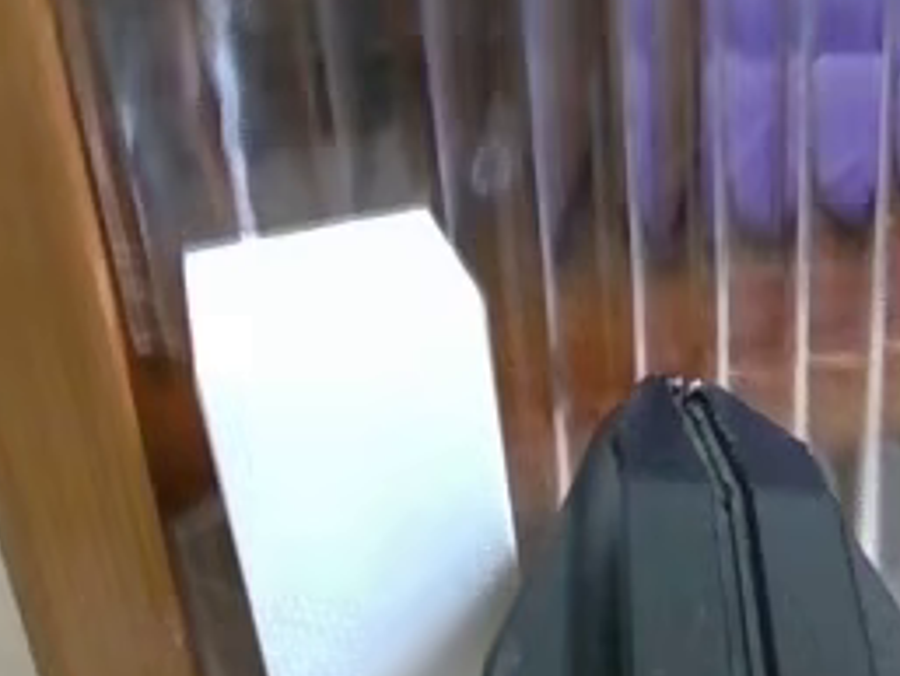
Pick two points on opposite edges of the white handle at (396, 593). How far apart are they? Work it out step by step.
True size ≈ 1.7 cm
Opposite edges: (255, 622), (513, 570)
Apparent size = √((513 - 255)² + (622 - 570)²) = 263 px
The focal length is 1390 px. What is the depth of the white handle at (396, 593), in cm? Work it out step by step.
Distance from the camera = focal length × true size / apparent size = 1390 × 1.7 / 263 = 9.0 cm
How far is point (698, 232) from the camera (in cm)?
10.8
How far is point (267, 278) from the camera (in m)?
0.09
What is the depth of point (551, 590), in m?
0.08
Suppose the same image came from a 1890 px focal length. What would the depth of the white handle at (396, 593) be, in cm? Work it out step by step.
Distance from the camera = focal length × true size / apparent size = 1890 × 1.7 / 263 = 12.2 cm
